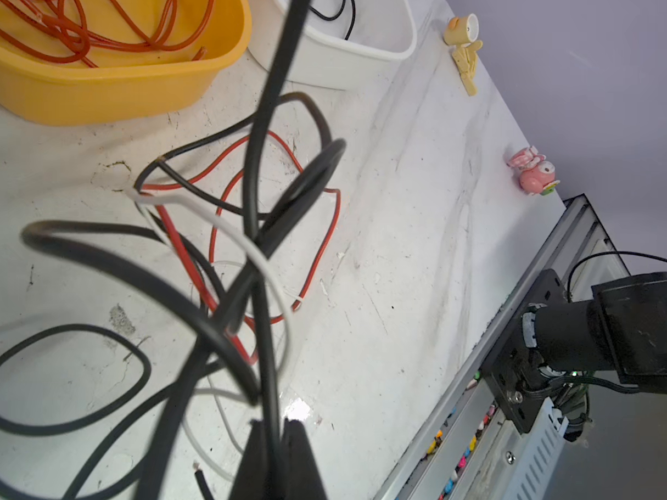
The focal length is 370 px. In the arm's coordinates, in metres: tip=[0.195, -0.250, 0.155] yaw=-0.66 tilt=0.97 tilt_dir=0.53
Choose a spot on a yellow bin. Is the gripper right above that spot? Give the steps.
Yellow bin: pixel (136, 83)
Going straight down, the gripper lands at: (157, 425)
Gap right in the image ≈ -0.043 m
Gap up in the image ≈ 0.158 m
Image right, in the arm's axes = (cos(yaw), sin(yaw)) = (cos(-0.66), sin(-0.66)) = (0.790, -0.613)
Image up, in the arm's axes = (-sin(yaw), cos(yaw)) = (0.613, 0.790)
Move = gap right * image right + gap up * image up = -0.043 * (0.790, -0.613) + 0.158 * (0.613, 0.790) = (0.063, 0.151) m
Target = tip + move = (0.195, -0.250) + (0.063, 0.151) = (0.258, -0.099) m
Distance to move = sqrt(0.063^2 + 0.151^2) = 0.164 m
Lined up (within 0.02 m)? 0.164 >= 0.02, so no
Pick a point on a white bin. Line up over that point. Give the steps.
White bin: pixel (334, 63)
Going straight down, the gripper lands at: (157, 425)
Gap right in the image ≈ 0.102 m
Gap up in the image ≈ 0.252 m
Image right, in the arm's axes = (cos(yaw), sin(yaw)) = (cos(-0.66), sin(-0.66)) = (0.790, -0.613)
Image up, in the arm's axes = (-sin(yaw), cos(yaw)) = (0.613, 0.790)
Move = gap right * image right + gap up * image up = 0.102 * (0.790, -0.613) + 0.252 * (0.613, 0.790) = (0.235, 0.137) m
Target = tip + move = (0.195, -0.250) + (0.235, 0.137) = (0.430, -0.113) m
Distance to move = sqrt(0.235^2 + 0.137^2) = 0.272 m
Lined up to begin with (within 0.02 m)? 0.272 >= 0.02, so no
